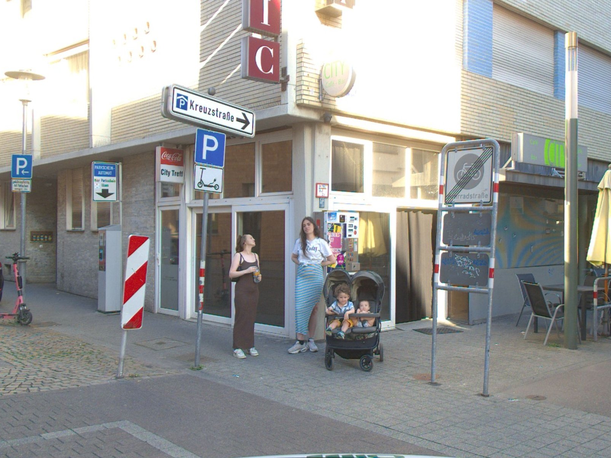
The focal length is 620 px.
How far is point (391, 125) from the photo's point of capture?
31.9ft

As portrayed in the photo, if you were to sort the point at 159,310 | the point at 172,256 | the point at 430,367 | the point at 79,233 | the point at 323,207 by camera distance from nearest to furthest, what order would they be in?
1. the point at 430,367
2. the point at 323,207
3. the point at 159,310
4. the point at 172,256
5. the point at 79,233

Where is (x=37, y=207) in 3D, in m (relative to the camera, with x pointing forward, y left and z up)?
(18.70, 8.03, 0.62)

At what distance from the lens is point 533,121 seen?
40.4ft

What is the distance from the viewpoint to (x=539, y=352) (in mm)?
8563

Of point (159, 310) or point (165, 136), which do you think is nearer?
point (165, 136)

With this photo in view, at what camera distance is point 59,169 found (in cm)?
1596

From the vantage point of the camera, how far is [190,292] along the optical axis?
1129 centimetres

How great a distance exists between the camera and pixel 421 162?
12851 mm

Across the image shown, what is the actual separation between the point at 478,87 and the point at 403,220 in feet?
8.91

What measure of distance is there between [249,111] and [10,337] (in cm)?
504

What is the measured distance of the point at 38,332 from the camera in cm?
1058

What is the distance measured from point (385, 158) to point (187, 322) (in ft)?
61.2

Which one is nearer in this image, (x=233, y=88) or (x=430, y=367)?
(x=430, y=367)

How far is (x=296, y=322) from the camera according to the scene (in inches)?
362

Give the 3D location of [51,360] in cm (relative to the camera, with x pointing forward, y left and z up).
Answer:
(800, 325, -161)

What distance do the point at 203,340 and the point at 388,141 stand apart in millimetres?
4287

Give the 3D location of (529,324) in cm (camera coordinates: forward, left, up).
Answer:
(1112, -407, -165)

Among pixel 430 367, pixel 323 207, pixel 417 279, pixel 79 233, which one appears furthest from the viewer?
pixel 79 233

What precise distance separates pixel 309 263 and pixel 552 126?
7.35m

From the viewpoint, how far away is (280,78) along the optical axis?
8916 millimetres

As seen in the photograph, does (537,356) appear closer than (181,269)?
Yes

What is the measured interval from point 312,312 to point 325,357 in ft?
2.00
